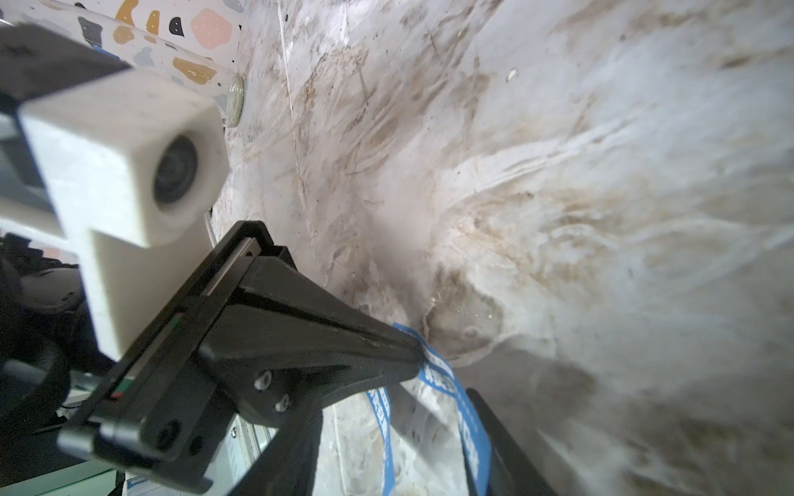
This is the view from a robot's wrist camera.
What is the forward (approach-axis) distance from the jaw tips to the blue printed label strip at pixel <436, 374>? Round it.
about 2 centimeters
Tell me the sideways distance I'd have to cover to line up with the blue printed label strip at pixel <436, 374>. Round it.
2 centimeters right
